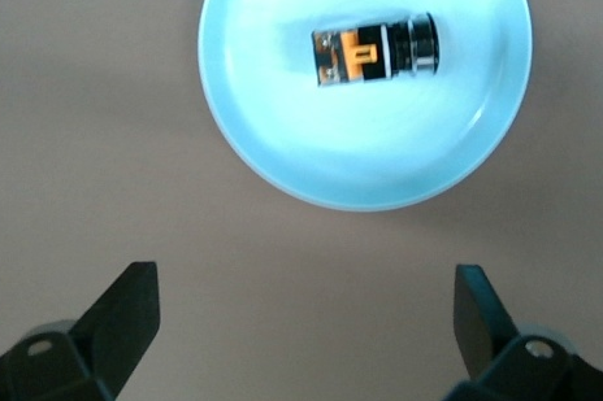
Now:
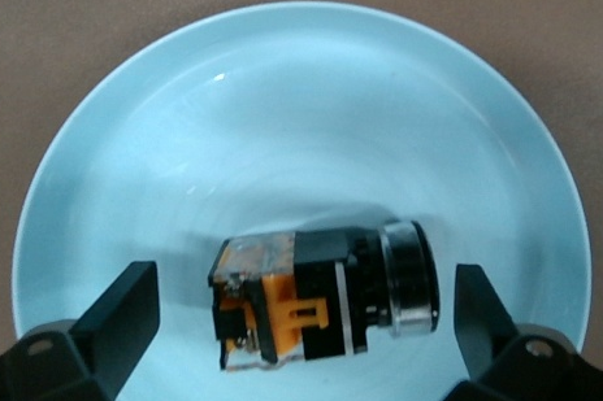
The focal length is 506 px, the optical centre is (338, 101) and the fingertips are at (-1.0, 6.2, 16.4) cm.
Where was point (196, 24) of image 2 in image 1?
out of view
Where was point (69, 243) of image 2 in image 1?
[229, 24]
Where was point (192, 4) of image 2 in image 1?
out of view
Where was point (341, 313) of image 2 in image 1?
[384, 54]
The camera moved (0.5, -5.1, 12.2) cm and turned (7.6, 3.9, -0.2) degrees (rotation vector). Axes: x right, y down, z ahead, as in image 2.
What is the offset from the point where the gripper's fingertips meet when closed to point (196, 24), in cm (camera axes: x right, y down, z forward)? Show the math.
Same point in image 1: out of view, so can't triangulate
Depth by eye ≈ 16.0 cm
Right of the camera = (x - centre x) × depth / focal length = (196 - 338) × 16.0 / 506 = -4.5 cm
Down from the camera = (y - centre y) × depth / focal length = (24 - 101) × 16.0 / 506 = -2.4 cm
From the fingertips = (right, down, depth) - fingertips = (-4.5, -2.4, 16.0) - (-1.0, 6.2, 16.4) = (-3.5, -8.6, -0.4) cm
Would closing now pinch that exact spot? no
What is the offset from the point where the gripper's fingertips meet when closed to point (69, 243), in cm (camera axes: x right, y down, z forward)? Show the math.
Same point in image 1: (229, 24)
Lens distortion: small
Without the rotation = (229, 24) rotated by (-7.6, -3.9, 0.2) degrees = (194, 91)
Shift in y = 91 - 243 = -152 px
Pixels from centre = 91 - 101 = -10 px
Depth = (focal length × move down - pixels from centre × move ahead) / shift = (506 × (-5.1) - (-10) × 12.2) / (-152) = (-2580.6 - (-122)) / (-152) = -2458.6 / (-152) = 16.2 cm
Right of the camera = (x - centre x) × depth / focal length = (69 - 338) × 16.2 / 506 = -8.6 cm
Down from the camera = (y - centre y) × depth / focal length = (243 - 101) × 16.2 / 506 = 4.5 cm
From the fingertips = (right, down, depth) - fingertips = (-8.6, 4.5, 16.2) - (-1.0, 6.2, 16.4) = (-7.6, -1.7, -0.2) cm
Would closing now pinch that exact spot? no
